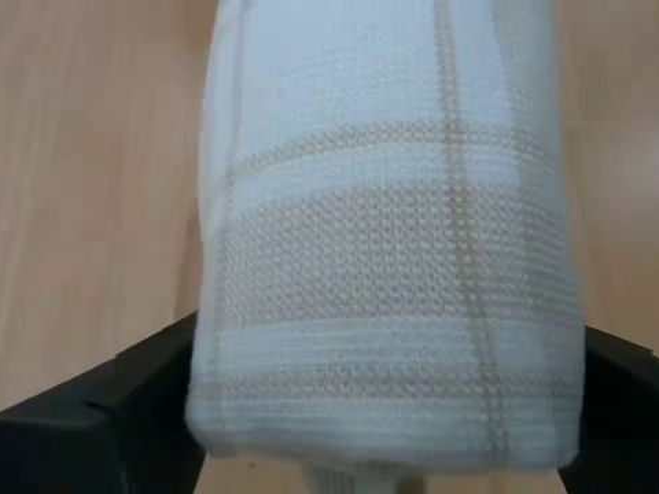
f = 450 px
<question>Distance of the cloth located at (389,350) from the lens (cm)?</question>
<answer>7.2</answer>
